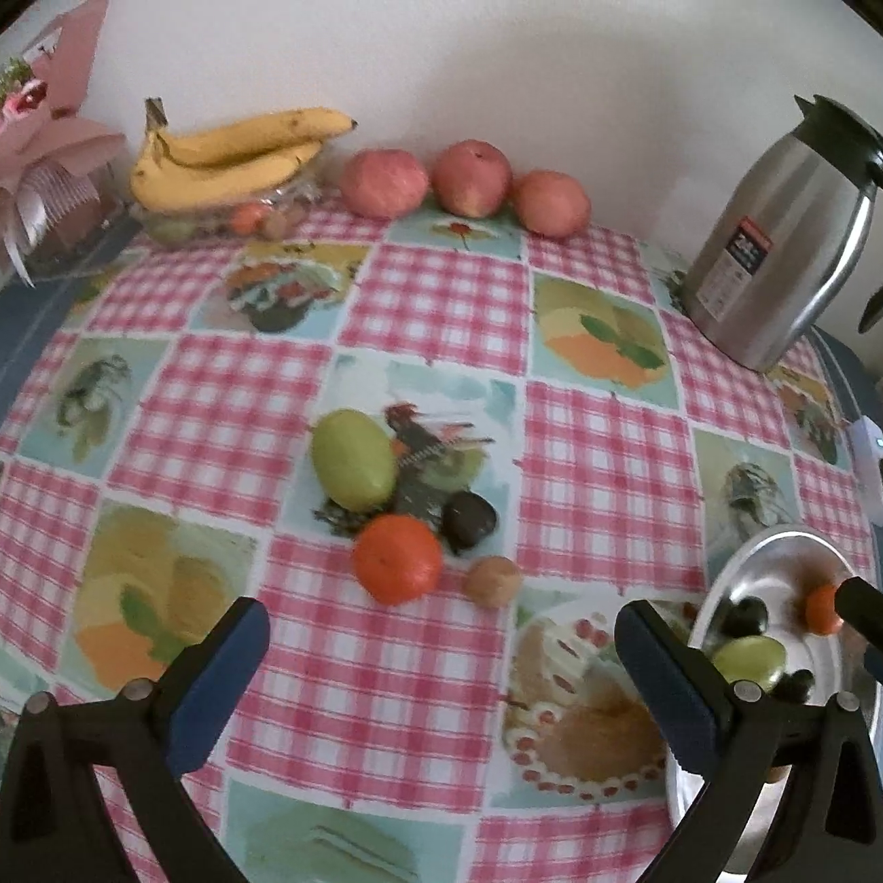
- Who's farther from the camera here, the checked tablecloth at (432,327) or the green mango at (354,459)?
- The checked tablecloth, by depth.
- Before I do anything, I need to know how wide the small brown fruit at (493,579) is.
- It measures about 2.5 centimetres.
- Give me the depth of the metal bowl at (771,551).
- About 19.3 centimetres.
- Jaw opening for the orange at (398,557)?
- Close to 3.7 centimetres.
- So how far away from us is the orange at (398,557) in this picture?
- The camera is 16.7 centimetres from the orange at (398,557).
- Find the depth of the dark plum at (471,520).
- The depth is 19.1 centimetres.
